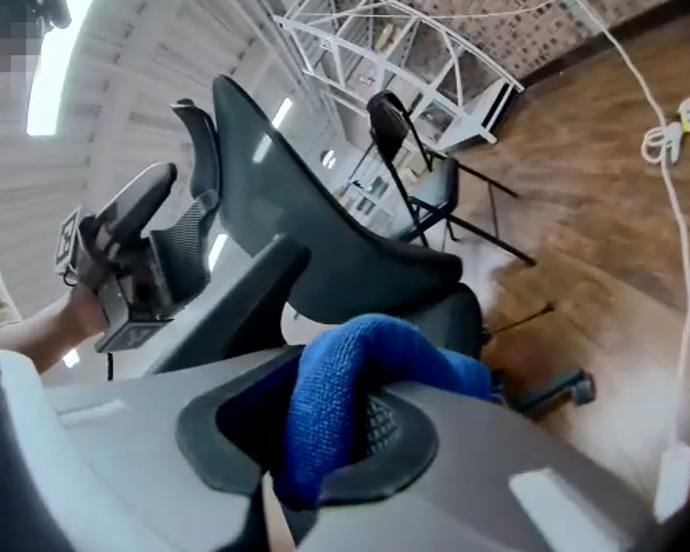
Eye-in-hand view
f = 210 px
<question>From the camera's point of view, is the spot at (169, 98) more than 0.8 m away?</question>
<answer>yes</answer>
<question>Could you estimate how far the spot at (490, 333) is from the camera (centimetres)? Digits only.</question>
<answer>66.0</answer>
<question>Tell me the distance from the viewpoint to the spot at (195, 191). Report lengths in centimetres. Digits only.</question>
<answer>51.5</answer>
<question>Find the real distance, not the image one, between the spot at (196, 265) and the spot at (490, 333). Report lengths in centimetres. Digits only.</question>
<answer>83.6</answer>
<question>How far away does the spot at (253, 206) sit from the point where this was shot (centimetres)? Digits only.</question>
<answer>42.4</answer>
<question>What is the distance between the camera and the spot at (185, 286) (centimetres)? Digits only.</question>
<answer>18.0</answer>
